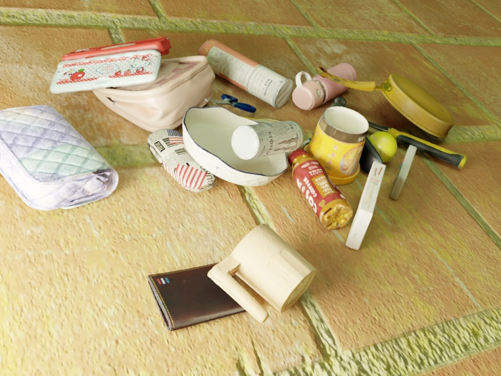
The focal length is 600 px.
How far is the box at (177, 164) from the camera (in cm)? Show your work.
Edge pixels: (156, 131), (203, 191)
True span across the view: about 13.3 cm
Apparent span = sqrt((203 - 156)^2 + (191 - 131)^2) = 76 px
Distance = focal length * true span / apparent span = 600 * 13.3 / 76 = 105.0 cm
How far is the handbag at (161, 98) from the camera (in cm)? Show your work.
Edge pixels: (104, 105), (207, 59)
True span across the view: about 22.1 cm
Apparent span = sqrt((207 - 104)^2 + (105 - 59)^2) = 113 px
Distance = focal length * true span / apparent span = 600 * 22.1 / 113 = 117.3 cm
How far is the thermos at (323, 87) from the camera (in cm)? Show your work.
Edge pixels: (292, 92), (356, 79)
True span across the view: about 15.1 cm
Apparent span = sqrt((356 - 292)^2 + (92 - 79)^2) = 65 px
Distance = focal length * true span / apparent span = 600 * 15.1 / 65 = 139.4 cm
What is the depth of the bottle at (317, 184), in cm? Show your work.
Edge pixels: (291, 153), (344, 226)
True span across the view: about 16.3 cm
Apparent span = sqrt((344 - 291)^2 + (226 - 153)^2) = 90 px
Distance = focal length * true span / apparent span = 600 * 16.3 / 90 = 108.7 cm
